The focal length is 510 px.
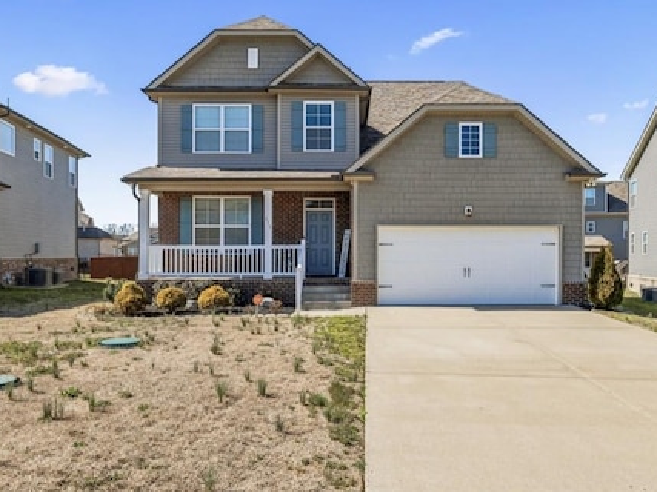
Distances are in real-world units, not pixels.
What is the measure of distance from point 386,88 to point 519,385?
15248mm

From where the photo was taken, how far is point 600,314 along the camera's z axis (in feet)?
41.0

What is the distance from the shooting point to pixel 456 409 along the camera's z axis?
17.8ft

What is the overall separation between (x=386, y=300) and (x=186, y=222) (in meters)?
6.77

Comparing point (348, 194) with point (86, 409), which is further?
point (348, 194)

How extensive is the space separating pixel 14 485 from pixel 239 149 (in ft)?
44.0

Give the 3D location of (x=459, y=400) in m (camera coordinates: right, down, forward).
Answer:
(1.52, 1.80, 5.75)

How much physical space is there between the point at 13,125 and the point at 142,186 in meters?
11.2

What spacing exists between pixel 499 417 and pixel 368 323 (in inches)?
230

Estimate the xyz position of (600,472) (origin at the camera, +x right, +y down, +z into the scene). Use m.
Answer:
(2.19, 1.82, 3.89)

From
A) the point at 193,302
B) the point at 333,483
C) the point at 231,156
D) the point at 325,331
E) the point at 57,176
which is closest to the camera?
the point at 333,483

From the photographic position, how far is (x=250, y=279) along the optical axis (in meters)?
14.3

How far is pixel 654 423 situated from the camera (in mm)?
4951

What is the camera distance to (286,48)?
54.0 ft

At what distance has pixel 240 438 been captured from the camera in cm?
453

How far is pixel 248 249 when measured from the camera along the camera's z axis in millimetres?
14611

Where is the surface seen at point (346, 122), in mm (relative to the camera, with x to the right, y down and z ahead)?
(595, -3817, 15793)

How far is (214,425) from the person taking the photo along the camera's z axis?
4875mm

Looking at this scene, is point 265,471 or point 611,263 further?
point 611,263

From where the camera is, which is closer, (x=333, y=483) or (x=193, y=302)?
(x=333, y=483)

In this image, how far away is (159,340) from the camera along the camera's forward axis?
9193mm

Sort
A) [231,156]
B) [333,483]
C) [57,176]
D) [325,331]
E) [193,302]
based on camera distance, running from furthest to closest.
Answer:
[57,176] → [231,156] → [193,302] → [325,331] → [333,483]

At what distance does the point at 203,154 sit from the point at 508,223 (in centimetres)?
947
